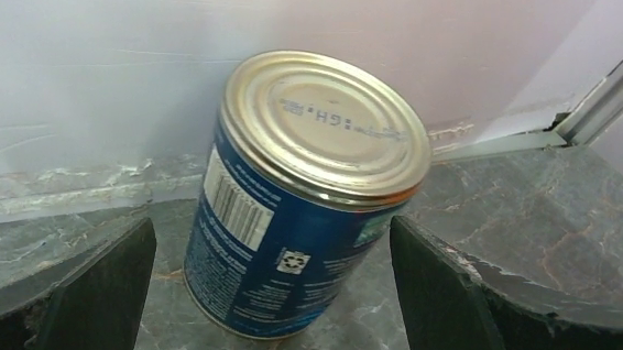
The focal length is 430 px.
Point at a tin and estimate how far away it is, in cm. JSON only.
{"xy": [320, 152], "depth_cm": 14.7}
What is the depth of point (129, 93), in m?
0.19
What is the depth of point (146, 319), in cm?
20.1
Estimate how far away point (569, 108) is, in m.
0.48
